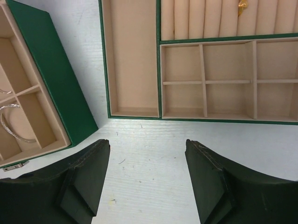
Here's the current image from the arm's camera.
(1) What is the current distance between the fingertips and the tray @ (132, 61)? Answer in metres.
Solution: Close to 0.112 metres.
